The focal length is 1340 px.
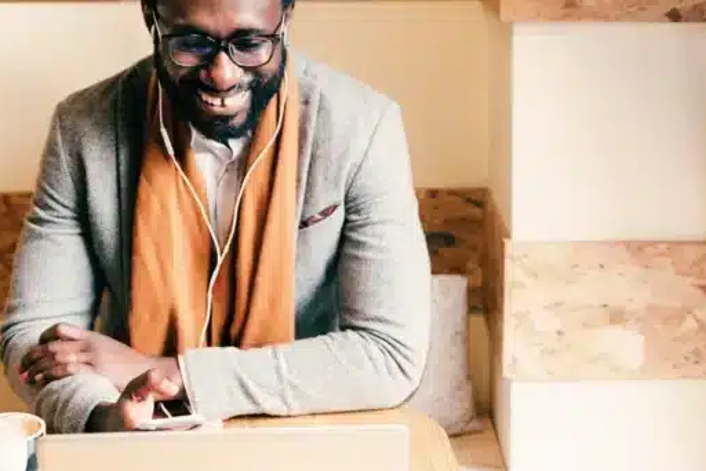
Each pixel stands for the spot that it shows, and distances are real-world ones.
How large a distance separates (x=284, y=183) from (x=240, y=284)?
17 centimetres

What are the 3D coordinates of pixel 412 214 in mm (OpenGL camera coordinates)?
(97, 35, -2170)

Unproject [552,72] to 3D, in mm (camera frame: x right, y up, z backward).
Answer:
(339, 278, -2283)

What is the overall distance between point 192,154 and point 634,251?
31.1 inches

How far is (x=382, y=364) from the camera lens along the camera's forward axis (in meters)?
1.97

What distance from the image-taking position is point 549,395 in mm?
2395

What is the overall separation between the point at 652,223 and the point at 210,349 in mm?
871

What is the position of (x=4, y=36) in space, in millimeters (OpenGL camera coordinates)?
(-674, 385, -2604)

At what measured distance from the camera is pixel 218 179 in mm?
2129

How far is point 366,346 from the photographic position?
1979 millimetres

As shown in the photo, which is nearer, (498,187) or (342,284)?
(342,284)

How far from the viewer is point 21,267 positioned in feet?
6.81

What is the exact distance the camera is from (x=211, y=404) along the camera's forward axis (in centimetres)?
182

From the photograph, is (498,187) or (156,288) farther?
(498,187)

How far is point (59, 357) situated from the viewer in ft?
6.27

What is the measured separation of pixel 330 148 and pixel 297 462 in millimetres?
847

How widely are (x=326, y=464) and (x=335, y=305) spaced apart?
872 mm

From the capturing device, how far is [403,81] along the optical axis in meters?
2.66

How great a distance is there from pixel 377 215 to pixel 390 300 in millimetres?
146

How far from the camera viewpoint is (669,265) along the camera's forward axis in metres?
2.33
